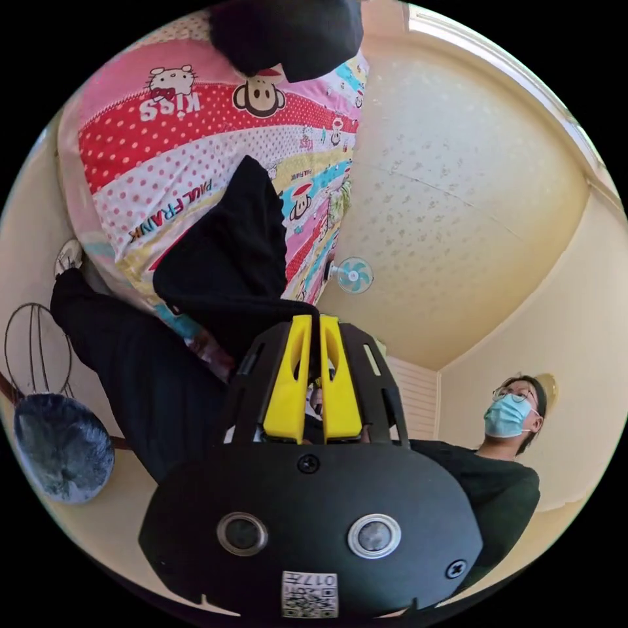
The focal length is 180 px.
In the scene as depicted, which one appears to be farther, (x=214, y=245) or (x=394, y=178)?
(x=394, y=178)

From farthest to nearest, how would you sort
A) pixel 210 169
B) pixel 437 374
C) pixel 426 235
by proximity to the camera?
1. pixel 437 374
2. pixel 426 235
3. pixel 210 169

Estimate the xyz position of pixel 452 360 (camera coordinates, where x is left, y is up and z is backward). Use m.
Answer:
(-2.524, -0.767, -2.872)

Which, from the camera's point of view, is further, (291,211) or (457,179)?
(457,179)

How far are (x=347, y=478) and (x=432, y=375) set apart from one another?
4068 millimetres

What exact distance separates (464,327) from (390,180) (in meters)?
2.245

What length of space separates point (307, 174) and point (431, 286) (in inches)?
77.75

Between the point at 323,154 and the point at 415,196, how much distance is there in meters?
1.121

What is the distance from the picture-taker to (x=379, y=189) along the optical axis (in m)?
1.413

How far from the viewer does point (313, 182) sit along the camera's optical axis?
29.47 inches

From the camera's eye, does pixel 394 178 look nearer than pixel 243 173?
No

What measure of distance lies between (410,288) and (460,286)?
0.650m

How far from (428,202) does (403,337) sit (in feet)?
6.841

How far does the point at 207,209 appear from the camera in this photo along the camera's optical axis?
0.285 metres

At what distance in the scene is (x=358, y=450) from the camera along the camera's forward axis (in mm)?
51

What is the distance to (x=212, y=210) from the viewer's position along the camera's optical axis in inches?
11.34

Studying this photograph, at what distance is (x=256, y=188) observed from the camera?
0.329 metres

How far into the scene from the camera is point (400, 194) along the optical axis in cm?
138.6

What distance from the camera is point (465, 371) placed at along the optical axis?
8.077ft

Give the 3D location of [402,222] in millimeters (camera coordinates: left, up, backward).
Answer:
(-848, 970, -1583)

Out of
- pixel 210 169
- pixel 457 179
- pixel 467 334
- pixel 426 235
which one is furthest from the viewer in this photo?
pixel 467 334

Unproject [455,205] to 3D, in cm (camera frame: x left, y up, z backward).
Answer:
(-129.2, 106.9, -123.6)

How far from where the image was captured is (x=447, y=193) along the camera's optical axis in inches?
46.90
